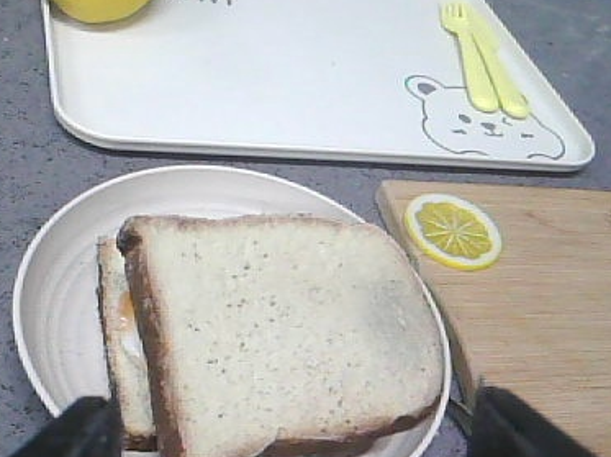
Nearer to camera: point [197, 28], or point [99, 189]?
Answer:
Point [99, 189]
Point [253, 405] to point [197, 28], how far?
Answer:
331 mm
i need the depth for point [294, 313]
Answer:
335 mm
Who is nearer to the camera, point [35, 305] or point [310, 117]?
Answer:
Point [35, 305]
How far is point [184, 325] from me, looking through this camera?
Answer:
309 mm
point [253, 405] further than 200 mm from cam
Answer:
Yes
